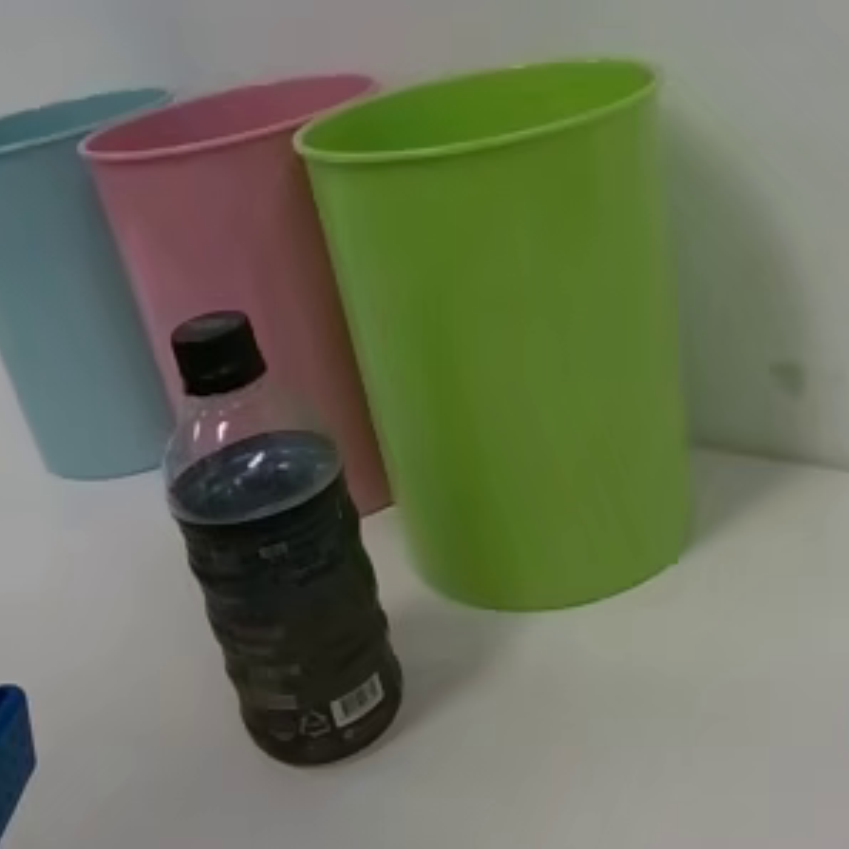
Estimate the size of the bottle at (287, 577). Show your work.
Physical size ≈ 18.5 cm
Endpoints: (200, 316), (346, 754)
Size in pixels = sqrt((346 - 200)^2 + (754 - 316)^2) = 462 px
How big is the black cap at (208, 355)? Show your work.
Physical size ≈ 2.9 cm
Endpoints: (177, 366), (255, 340)
Size in pixels = sqrt((255 - 177)^2 + (366 - 340)^2) = 82 px
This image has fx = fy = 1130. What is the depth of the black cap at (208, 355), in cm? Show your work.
Distance from the camera = focal length * physical size / size in pixels = 1130 * 2.9 / 82 = 40.0 cm
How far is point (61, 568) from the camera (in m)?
0.64
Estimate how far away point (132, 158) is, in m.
0.54
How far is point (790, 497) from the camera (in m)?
0.57
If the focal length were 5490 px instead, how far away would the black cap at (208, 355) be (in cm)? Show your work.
Distance from the camera = focal length * physical size / size in pixels = 5490 * 2.9 / 82 = 194.2 cm
